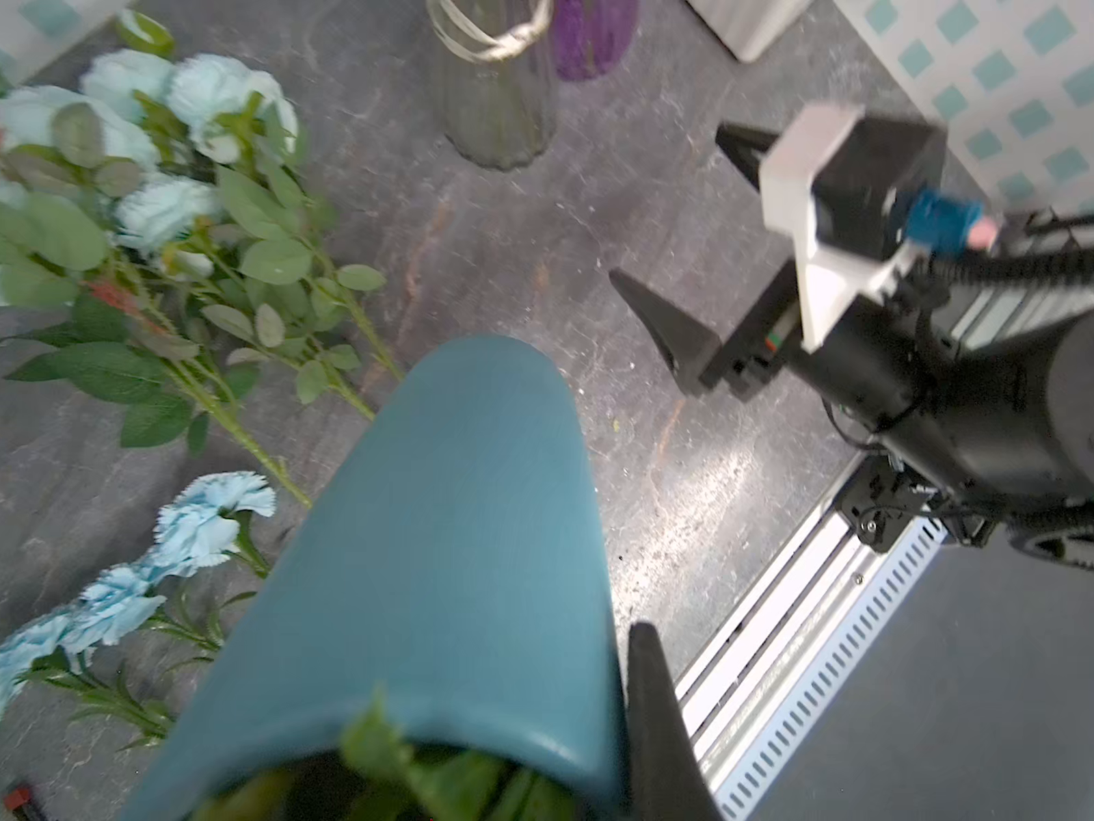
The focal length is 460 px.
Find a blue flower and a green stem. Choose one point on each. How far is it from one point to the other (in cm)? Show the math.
Blue flower: at (114, 608), depth: about 29.7 cm
Green stem: at (182, 378), depth: about 31.2 cm
Gap in the image plane: about 14.4 cm
Depth gap = 31.2 - 29.7 = 1.5 cm
Straight-line distance = sqrt(gap in the image plane^2 + depth gap^2) = sqrt(14.4^2 + 1.5^2) = 14.5 cm
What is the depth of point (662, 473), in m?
0.427
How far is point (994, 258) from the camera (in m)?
0.144
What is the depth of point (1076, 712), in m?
0.485
